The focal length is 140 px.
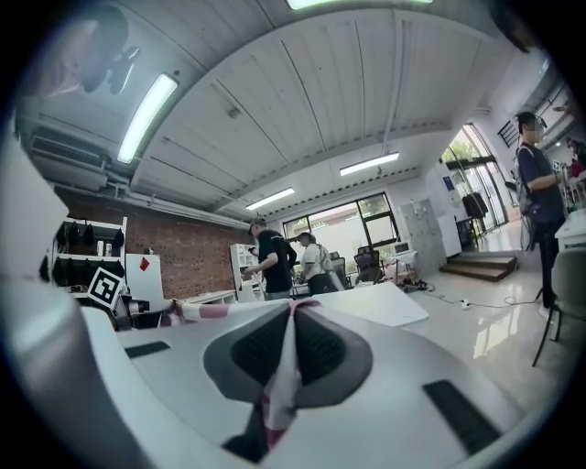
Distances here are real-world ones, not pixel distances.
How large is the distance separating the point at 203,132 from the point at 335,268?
332.7cm

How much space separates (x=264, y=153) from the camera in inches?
83.92

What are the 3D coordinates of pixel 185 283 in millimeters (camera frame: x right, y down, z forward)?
(-2333, 999, 2381)

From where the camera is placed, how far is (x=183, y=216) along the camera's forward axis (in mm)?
2731

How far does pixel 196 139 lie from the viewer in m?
1.471

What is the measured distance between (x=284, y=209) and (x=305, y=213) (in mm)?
745

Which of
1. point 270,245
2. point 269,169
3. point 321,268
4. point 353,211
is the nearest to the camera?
point 270,245

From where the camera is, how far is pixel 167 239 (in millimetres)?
2260

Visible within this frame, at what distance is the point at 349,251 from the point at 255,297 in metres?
3.046

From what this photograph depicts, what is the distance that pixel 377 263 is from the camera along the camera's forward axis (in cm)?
249.8

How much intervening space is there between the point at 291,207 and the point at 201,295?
3608 mm

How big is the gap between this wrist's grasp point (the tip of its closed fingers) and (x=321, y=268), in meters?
1.998

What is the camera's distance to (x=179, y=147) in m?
1.470

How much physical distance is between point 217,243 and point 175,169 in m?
2.160

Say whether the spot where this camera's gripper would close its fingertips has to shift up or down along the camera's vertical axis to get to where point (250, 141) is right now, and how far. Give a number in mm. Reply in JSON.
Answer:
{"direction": "up", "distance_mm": 1510}

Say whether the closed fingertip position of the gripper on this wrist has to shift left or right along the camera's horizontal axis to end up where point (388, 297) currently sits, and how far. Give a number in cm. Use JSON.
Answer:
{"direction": "right", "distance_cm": 59.0}

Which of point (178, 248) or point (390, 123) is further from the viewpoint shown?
point (178, 248)

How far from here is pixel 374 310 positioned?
24.56 inches

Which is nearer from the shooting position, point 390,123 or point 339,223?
point 390,123

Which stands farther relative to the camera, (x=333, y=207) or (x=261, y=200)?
(x=333, y=207)

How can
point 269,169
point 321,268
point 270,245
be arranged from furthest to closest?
point 269,169, point 321,268, point 270,245

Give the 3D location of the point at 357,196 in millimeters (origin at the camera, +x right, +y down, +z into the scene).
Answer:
(1985, -1280, 4114)

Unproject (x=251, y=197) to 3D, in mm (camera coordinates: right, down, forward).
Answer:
(-1177, -1037, 3497)

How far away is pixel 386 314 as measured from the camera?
21.32 inches

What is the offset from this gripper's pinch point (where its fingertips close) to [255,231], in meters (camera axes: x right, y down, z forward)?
(-0.455, -0.112, 1.460)

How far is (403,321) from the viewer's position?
0.426 m

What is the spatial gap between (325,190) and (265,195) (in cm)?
173.9
